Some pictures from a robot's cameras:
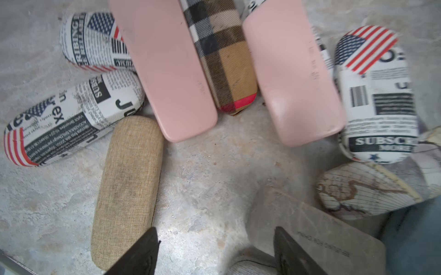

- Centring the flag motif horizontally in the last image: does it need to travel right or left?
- Left.
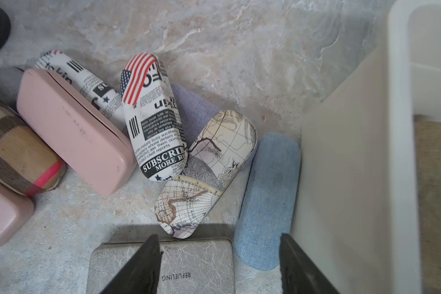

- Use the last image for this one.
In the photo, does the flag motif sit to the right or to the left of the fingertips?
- Left.
